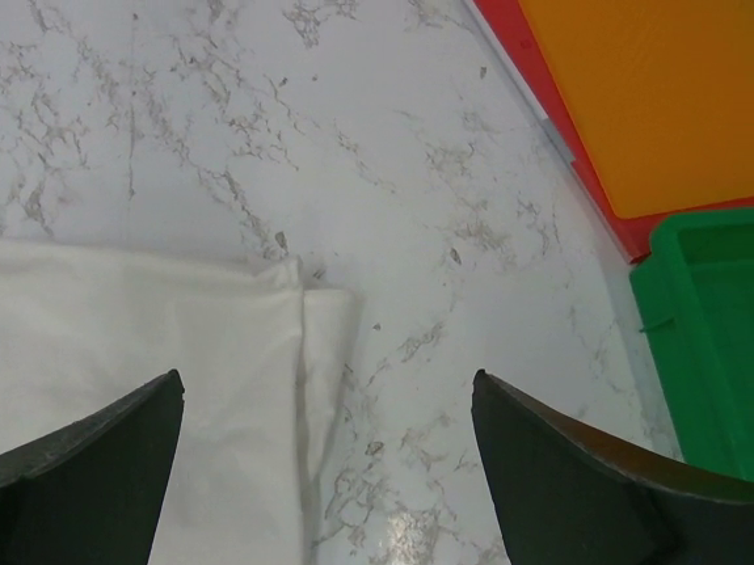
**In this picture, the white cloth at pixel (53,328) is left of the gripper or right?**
Should be left.

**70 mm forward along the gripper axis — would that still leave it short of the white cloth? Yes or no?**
yes

